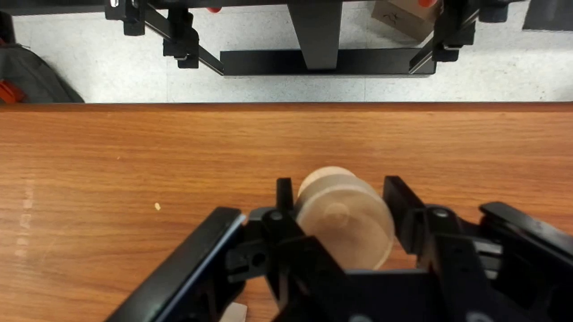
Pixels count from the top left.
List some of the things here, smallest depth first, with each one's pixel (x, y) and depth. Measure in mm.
cardboard box: [414, 20], 844 mm
dark gray backpack: [20, 68], 1008 mm

